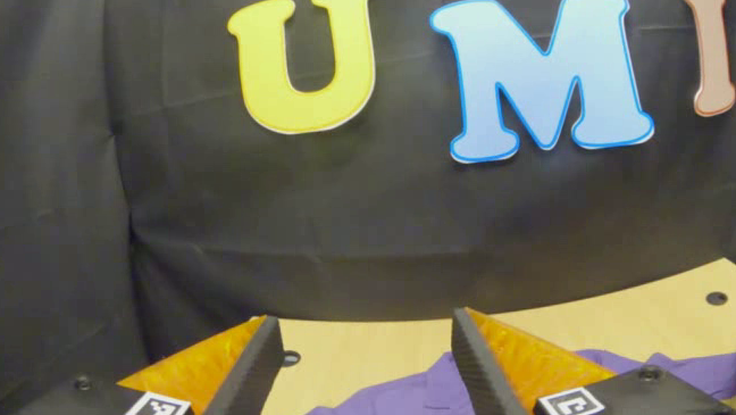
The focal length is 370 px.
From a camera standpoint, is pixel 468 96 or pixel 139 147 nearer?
pixel 468 96

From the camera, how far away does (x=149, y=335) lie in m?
0.46

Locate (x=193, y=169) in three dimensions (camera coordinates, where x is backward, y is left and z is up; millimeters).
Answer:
(-395, 207, 45)

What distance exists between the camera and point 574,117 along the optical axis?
0.897ft

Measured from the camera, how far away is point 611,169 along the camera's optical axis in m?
0.29

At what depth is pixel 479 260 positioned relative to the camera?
13.73 inches

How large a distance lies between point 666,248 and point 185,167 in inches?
22.35

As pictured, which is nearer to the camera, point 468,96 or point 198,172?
point 468,96

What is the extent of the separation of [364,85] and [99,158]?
374 mm

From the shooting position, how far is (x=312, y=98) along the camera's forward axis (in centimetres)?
33.3

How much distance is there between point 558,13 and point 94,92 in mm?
560

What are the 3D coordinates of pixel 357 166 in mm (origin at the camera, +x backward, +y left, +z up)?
(-348, 10, 45)

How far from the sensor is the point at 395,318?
0.39 m

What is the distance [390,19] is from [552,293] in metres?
0.35

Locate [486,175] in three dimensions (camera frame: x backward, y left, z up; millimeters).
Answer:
(-318, -109, 31)

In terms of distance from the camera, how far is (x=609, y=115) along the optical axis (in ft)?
0.87

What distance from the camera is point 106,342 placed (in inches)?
15.06

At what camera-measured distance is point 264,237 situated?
1.303 ft

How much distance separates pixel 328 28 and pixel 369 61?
0.06 m

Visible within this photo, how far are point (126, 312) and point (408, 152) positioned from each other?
1.529ft

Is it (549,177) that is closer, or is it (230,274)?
(549,177)
